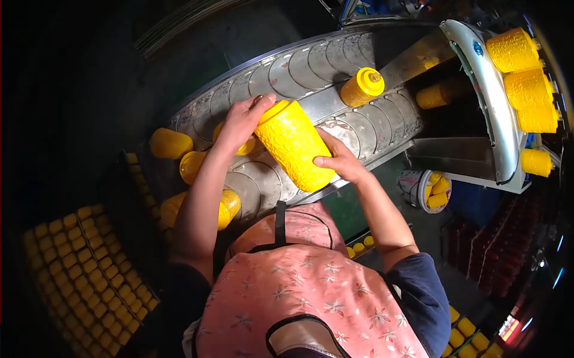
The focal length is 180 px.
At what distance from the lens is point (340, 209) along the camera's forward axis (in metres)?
1.304

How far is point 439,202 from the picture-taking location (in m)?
1.062

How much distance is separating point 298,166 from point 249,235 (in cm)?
23.3

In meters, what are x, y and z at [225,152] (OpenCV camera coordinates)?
(-0.109, -0.041, 0.267)

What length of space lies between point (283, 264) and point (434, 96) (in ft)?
2.422

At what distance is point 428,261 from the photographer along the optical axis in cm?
22.3

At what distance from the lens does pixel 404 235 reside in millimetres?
313

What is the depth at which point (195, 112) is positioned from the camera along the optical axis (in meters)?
0.538

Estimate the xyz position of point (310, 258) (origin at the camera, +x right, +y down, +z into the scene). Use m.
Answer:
(0.024, 0.128, 0.275)

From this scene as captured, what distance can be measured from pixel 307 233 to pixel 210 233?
0.725ft

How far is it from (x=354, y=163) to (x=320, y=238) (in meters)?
0.192

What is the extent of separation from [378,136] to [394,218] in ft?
1.219

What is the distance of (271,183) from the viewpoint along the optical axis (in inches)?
23.27

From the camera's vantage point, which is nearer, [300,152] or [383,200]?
[300,152]

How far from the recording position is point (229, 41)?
1.113m

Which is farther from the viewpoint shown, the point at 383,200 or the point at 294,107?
the point at 383,200

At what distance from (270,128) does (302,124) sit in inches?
2.12

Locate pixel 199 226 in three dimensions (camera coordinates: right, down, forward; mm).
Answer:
(-156, 76, 260)

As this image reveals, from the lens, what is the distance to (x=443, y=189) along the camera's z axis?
1008mm

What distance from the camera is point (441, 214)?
1426mm
